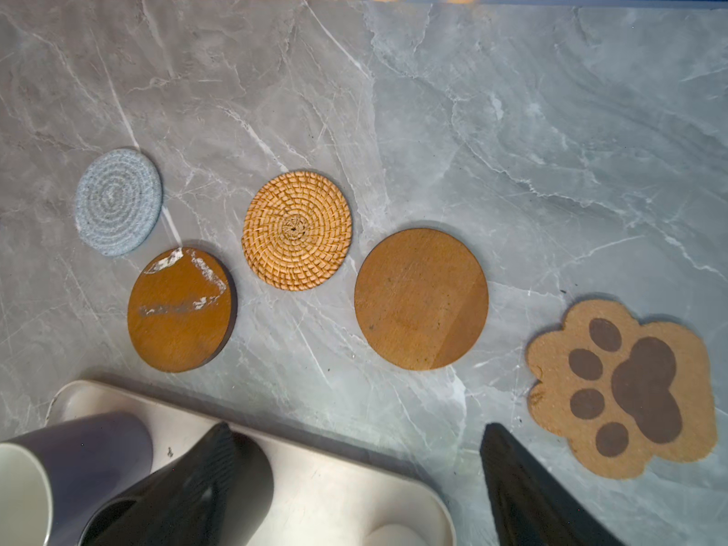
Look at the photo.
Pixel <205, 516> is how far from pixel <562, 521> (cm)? about 8.5 centimetres
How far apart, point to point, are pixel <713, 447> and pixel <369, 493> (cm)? about 25.0 centimetres
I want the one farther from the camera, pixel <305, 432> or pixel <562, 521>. pixel <305, 432>
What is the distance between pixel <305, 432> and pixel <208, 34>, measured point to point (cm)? about 40.2 centimetres
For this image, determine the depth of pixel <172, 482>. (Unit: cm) about 7.2 centimetres
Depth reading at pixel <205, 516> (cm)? about 8.2 centimetres
